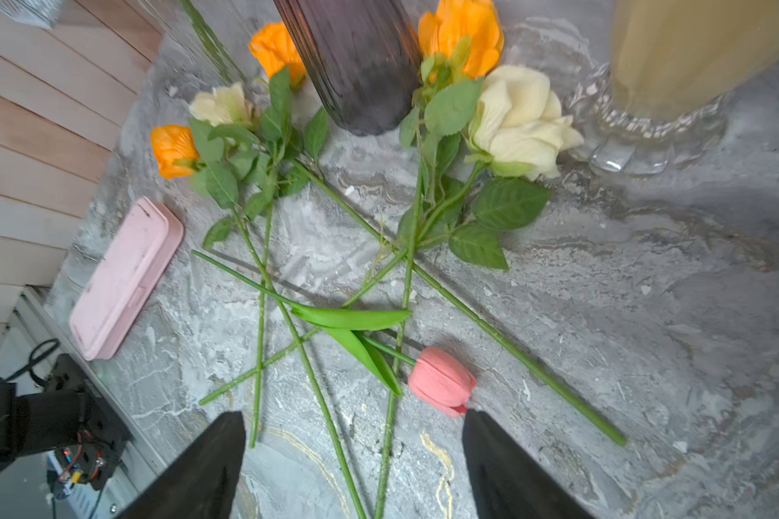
Lateral offset direction of the cream bloom @ [521, 129] relative to the TCP: left or right?
Answer:
Relative to my fingers, the cream bloom @ [521, 129] is on my right.
Is the robot's tool lined up with the green stem @ [269, 216], allowing 4.5 centimetres of error? Reply YES or NO.
Answer:
NO
Where's the tulip @ [443, 383] relative to the claw, left or right?
Answer:
Relative to my fingers, the tulip @ [443, 383] is on my right.
How far in front of the tool tip does the tulip @ [443, 383] sit along the tool axis, ignoring sideways offset? Measure in cm.
Answer:
Depth-wise, along the approach, the tulip @ [443, 383] lies in front of the fingers by 8.9 centimetres.
